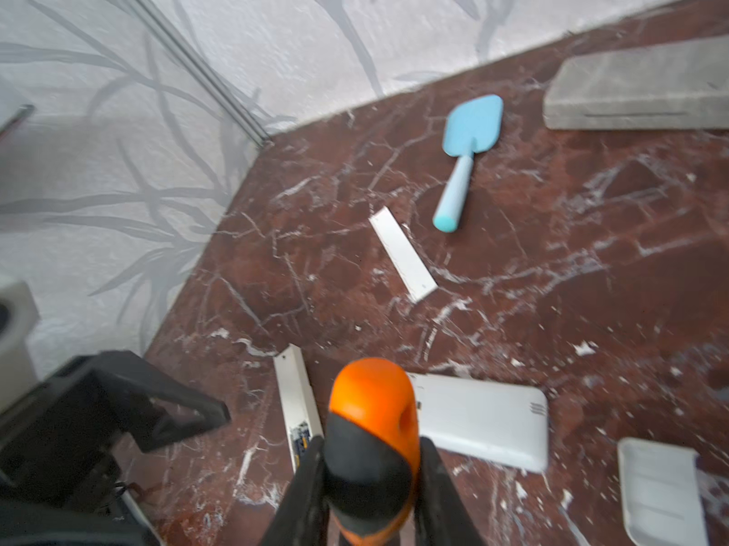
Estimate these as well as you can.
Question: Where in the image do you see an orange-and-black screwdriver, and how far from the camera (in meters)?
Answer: (370, 392), 0.072 m

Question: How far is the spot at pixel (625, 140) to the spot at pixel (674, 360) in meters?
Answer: around 0.204 m

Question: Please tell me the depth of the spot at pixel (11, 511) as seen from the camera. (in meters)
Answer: around 0.121 m

